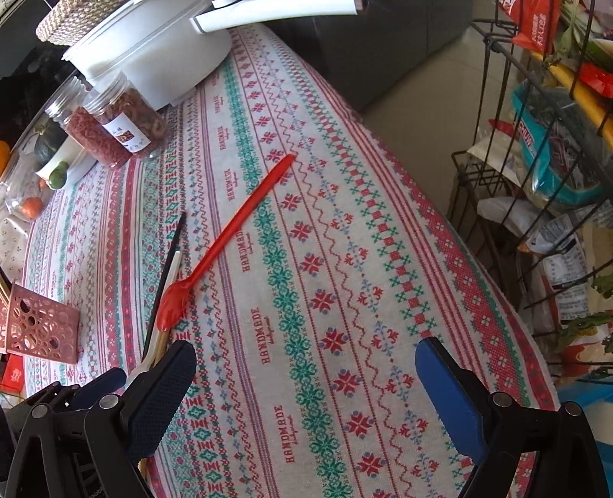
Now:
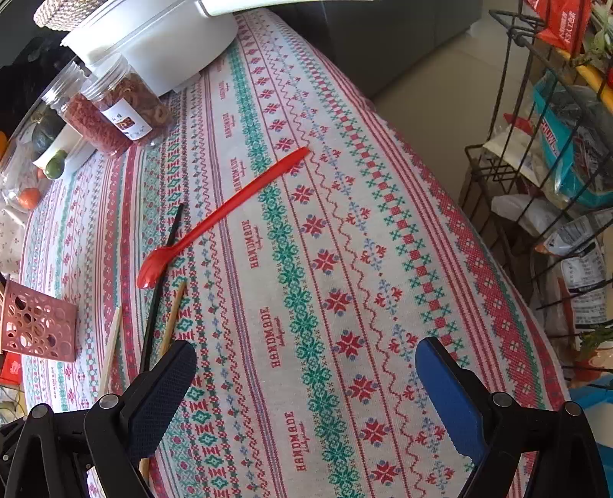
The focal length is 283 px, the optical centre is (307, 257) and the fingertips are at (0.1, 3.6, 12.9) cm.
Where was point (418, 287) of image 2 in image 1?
[398, 286]
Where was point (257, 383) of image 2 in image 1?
[248, 379]
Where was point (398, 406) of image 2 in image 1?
[381, 399]
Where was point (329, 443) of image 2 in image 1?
[316, 435]
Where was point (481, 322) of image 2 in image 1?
[460, 318]
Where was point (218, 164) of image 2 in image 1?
[212, 175]
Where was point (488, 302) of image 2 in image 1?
[467, 299]
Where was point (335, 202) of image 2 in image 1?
[320, 209]
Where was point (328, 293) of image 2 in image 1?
[314, 293]
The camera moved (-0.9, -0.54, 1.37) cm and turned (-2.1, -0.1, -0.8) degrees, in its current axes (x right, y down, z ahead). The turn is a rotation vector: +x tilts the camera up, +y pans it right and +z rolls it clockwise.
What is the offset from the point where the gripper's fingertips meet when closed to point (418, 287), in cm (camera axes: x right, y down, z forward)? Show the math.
Same point in image 1: (398, 286)
Lens distortion: too large to triangulate
Depth by eye ≈ 16.5 cm
Right of the camera ≈ 6.8 cm
Down from the camera ≈ 1.9 cm
From the fingertips = (right, down, depth) - fingertips = (6.8, 1.9, 16.5) - (0.1, 3.6, 12.9) = (6.7, -1.7, 3.6) cm
Would closing now pinch that exact spot? no
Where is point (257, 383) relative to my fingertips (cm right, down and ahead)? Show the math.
Same point in image 1: (248, 379)
Lens distortion: small
Without the rotation = (248, 379) rotated by (2.1, 0.1, 0.8) degrees = (248, 366)
Shift in y = 366 - 383 = -17 px
Pixels from centre = 366 - 257 = 109 px
Depth = (focal length * move down - pixels from centre * move ahead) / shift = (283 * (-0.54) - 109 * 1.37) / (-17) = (-152.82 - 149.33) / (-17) = -302.15 / (-17) = 17.8 cm
Right of the camera ≈ -3.5 cm
Down from the camera ≈ 8.6 cm
From the fingertips = (right, down, depth) - fingertips = (-3.5, 8.6, 17.8) - (0.1, 3.6, 12.9) = (-3.6, 5.0, 4.9) cm
Would closing now pinch that exact spot? no
